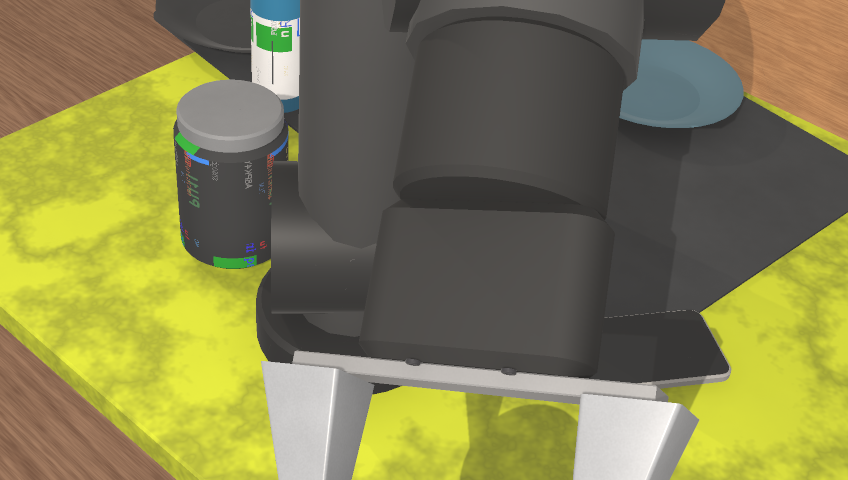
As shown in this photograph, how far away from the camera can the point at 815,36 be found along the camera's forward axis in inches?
56.00

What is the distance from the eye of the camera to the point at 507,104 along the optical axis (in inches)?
14.80

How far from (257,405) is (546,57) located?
1.680ft

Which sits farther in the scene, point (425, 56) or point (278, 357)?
point (278, 357)

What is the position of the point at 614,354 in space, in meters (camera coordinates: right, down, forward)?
(0.144, 0.087, 0.886)

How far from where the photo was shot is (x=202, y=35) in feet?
3.919

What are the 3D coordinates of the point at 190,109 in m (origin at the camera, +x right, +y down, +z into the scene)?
(-0.176, -0.098, 0.879)

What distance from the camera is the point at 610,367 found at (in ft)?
2.873

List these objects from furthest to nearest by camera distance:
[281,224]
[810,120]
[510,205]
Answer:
[810,120] → [281,224] → [510,205]

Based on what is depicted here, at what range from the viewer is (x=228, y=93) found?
89.9 cm

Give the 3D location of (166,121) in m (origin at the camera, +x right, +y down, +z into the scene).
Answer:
(-0.240, -0.110, 1.088)

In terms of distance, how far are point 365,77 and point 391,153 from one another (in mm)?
65

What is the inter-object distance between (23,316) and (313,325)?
0.224 meters

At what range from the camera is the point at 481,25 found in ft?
1.268

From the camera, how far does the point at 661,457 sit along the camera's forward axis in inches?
13.70

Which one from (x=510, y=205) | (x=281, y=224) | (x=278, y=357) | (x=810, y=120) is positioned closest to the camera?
(x=510, y=205)

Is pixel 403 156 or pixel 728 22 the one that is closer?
pixel 403 156

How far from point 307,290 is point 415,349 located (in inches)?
16.34

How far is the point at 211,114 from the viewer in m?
0.876

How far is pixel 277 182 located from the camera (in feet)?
2.609

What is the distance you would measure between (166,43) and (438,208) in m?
2.169

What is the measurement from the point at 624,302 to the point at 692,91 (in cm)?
33.6
